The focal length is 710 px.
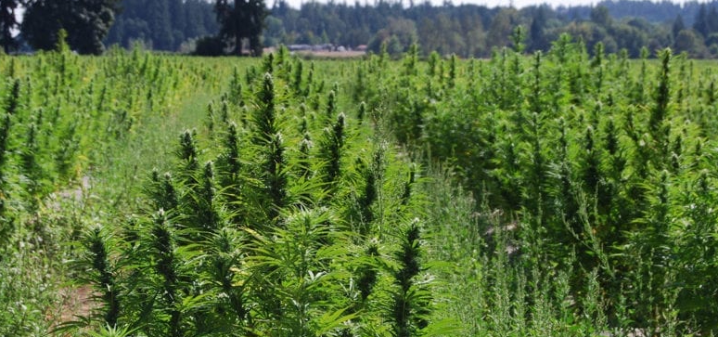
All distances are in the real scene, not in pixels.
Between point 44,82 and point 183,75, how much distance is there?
13104mm

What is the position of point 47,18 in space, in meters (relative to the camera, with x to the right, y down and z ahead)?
(-24.85, -12.00, 55.49)

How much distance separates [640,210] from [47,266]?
4.38m

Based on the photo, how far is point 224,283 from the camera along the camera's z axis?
3000mm

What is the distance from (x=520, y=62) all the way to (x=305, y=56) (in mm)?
59215

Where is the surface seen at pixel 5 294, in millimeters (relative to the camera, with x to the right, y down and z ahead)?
(-2476, 884, 4898)

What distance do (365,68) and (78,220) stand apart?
1338 centimetres

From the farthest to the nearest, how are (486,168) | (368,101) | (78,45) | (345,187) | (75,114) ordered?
(78,45) > (368,101) > (75,114) > (486,168) > (345,187)

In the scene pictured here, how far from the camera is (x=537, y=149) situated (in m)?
6.40

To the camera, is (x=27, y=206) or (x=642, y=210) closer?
(x=642, y=210)

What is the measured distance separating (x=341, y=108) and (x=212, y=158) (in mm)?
4581

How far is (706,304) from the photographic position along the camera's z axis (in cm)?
435

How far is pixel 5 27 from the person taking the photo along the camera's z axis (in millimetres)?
57069

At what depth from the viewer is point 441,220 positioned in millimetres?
6498

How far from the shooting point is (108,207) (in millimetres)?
7231

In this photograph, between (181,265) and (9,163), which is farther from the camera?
(9,163)

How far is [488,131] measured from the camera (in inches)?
320

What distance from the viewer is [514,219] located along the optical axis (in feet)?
24.9

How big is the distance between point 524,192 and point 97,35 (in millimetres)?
57394

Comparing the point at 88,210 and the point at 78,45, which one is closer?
the point at 88,210

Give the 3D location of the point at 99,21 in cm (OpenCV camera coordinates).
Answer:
(-2115, -1195, 5689)

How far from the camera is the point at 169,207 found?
374 cm

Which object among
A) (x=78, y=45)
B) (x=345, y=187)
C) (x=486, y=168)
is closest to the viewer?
(x=345, y=187)
